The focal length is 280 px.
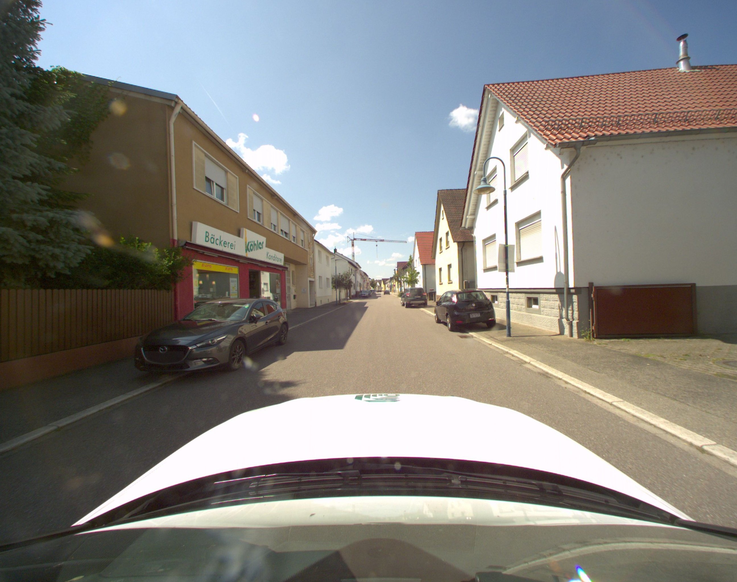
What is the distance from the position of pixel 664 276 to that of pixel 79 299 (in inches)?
547

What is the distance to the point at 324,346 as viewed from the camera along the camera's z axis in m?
7.64

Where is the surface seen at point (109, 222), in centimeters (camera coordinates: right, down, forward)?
(-813, -205, 849)

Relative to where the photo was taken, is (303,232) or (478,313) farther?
(303,232)

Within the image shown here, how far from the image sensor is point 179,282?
28.6ft

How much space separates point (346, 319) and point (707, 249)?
42.6 feet

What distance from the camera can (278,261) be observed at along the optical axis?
56.3 feet

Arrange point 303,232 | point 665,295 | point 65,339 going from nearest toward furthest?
point 65,339
point 665,295
point 303,232

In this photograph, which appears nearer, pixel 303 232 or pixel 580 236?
pixel 580 236

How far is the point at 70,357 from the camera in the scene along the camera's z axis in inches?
220

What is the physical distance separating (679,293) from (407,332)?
734cm

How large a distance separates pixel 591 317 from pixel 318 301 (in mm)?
23987

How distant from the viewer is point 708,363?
4906 mm

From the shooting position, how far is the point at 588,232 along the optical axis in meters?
7.36

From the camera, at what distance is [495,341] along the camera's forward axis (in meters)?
7.74

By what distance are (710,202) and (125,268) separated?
1488 centimetres

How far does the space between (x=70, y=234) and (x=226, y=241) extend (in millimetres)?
6642

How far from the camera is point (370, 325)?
11.8 meters

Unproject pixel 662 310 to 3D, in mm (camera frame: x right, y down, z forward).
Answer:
(7453, 540, 7117)

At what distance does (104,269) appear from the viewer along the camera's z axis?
649 cm

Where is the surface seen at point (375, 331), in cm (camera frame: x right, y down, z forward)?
(8, 152, 1005)

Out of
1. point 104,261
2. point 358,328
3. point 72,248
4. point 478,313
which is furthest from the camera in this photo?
point 358,328

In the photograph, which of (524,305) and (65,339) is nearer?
(65,339)
